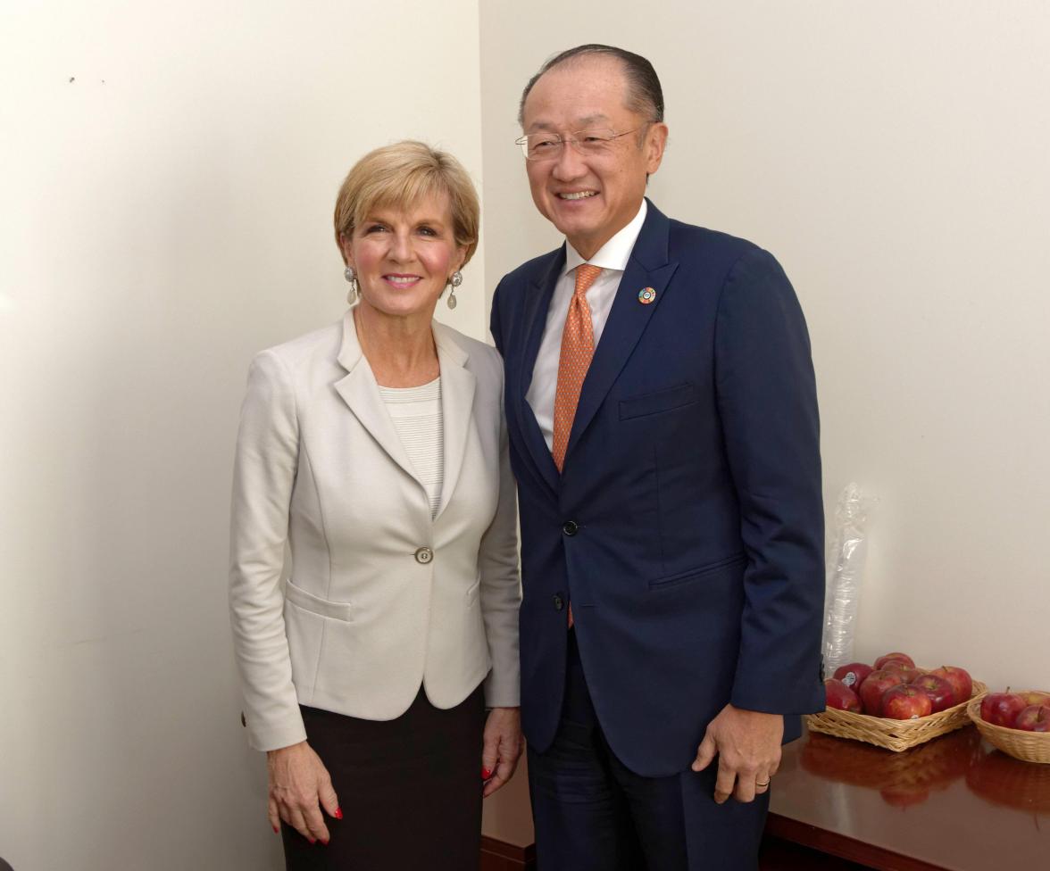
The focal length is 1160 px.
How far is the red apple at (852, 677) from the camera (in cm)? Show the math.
Endpoints: (838, 667), (862, 682)
Actual size ≈ 5.7 cm
Apparent size = √((862 - 838)² + (682 - 667)²) = 28 px
Depth = focal length × actual size / apparent size = 1160 × 5.7 / 28 = 236.1 cm
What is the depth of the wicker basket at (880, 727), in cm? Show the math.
Endpoints: (806, 723), (987, 691)
Actual size ≈ 34.8 cm
Apparent size = √((987 - 806)² + (723 - 691)²) = 184 px
Depth = focal length × actual size / apparent size = 1160 × 34.8 / 184 = 219.4 cm
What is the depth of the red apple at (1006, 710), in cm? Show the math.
Endpoints: (980, 706), (1026, 706)
Actual size ≈ 8.4 cm
Apparent size = 1026 - 980 = 46 px
Depth = focal length × actual size / apparent size = 1160 × 8.4 / 46 = 211.8 cm
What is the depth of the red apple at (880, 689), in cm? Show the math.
Endpoints: (894, 671), (866, 714)
Actual size ≈ 9.7 cm
Apparent size = √((894 - 866)² + (714 - 671)²) = 51 px
Depth = focal length × actual size / apparent size = 1160 × 9.7 / 51 = 220.6 cm
